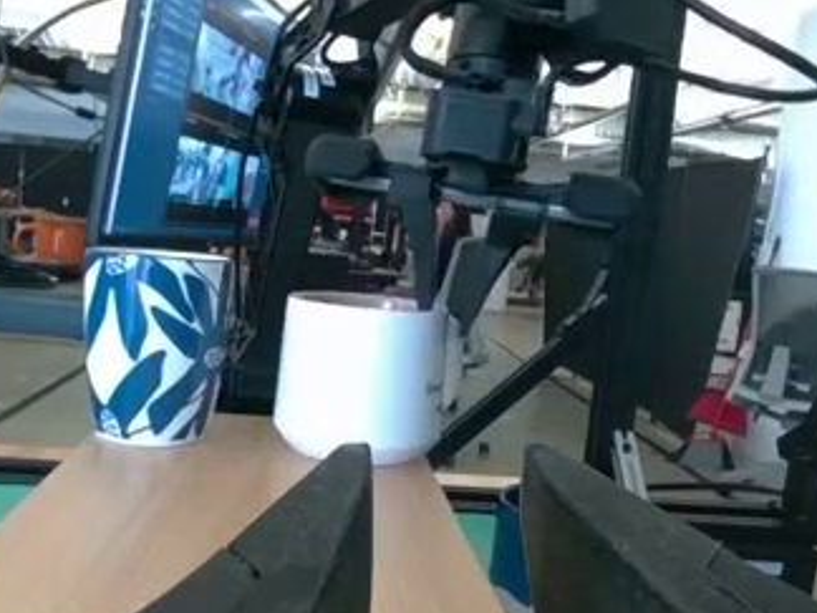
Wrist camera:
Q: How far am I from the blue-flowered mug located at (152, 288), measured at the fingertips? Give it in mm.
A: 350
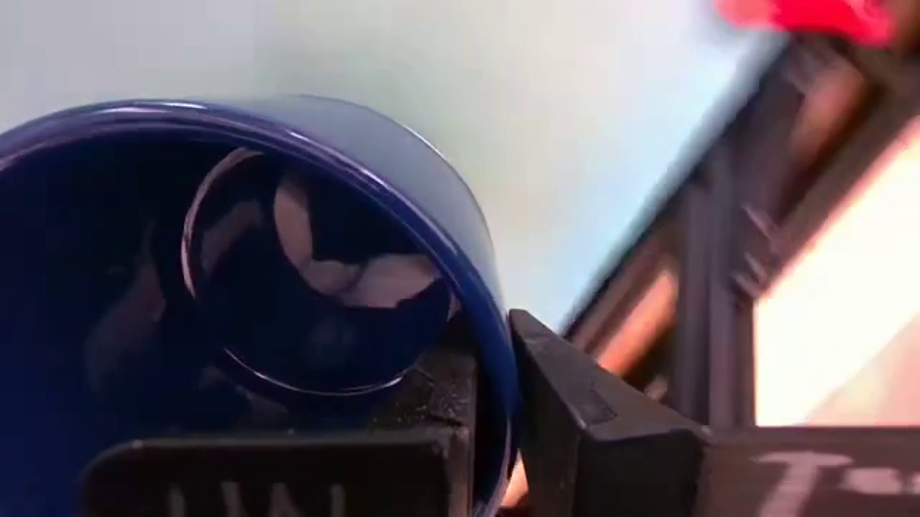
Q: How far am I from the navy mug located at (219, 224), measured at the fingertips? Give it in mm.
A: 89
